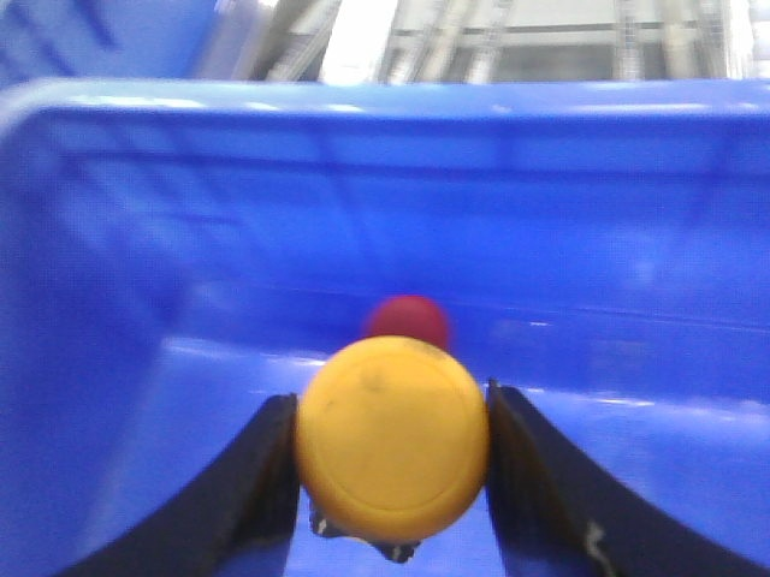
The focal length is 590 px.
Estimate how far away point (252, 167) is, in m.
0.255
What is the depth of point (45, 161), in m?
0.264
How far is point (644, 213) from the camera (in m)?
0.231
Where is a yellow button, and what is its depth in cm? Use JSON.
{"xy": [392, 436], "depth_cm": 11.1}
